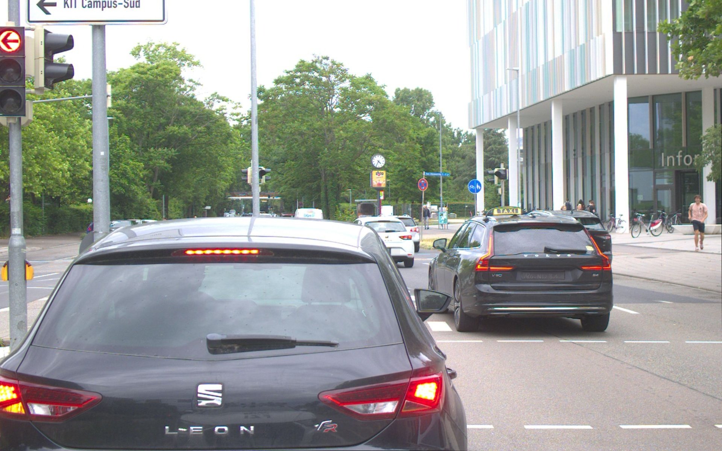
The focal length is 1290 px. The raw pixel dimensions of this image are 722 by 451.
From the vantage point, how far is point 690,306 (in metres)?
20.8

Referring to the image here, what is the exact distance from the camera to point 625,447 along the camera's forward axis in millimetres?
8108

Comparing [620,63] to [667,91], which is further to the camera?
[667,91]

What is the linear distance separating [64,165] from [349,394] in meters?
72.6

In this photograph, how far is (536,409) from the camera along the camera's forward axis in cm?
984

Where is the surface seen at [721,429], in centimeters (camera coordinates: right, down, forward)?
(250, 143, 886)

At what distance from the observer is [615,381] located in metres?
11.3

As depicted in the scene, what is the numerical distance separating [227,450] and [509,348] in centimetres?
1041

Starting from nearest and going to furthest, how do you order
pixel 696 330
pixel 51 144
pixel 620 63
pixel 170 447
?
pixel 170 447, pixel 696 330, pixel 620 63, pixel 51 144

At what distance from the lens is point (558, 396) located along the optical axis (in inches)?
411

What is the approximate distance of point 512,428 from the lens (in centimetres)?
887

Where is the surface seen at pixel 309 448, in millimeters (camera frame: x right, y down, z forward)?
(-154, 712, 4064)

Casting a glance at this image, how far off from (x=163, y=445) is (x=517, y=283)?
10749 millimetres

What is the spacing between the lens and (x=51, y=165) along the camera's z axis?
242 feet

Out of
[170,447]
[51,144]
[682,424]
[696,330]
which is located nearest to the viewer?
[170,447]

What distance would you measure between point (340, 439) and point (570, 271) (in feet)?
34.6

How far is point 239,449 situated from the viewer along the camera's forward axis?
4050mm

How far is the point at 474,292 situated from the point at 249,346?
11.3 meters

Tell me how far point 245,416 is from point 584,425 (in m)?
5.35

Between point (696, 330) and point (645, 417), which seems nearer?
point (645, 417)

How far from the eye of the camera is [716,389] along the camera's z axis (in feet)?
35.5

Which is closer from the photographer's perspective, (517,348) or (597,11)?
(517,348)

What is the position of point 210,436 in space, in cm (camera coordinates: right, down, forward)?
(-47, 67, 405)
